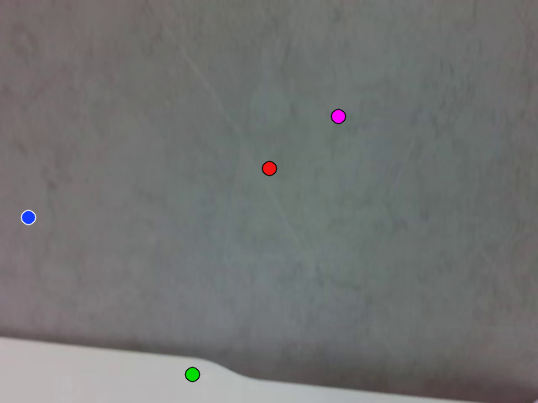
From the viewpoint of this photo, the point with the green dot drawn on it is 492 mm away.
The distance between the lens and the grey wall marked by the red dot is 484 mm.
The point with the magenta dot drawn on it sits 477 mm from the camera.
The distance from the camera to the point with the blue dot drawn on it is 471 mm.
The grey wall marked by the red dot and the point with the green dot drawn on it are 211 mm apart.
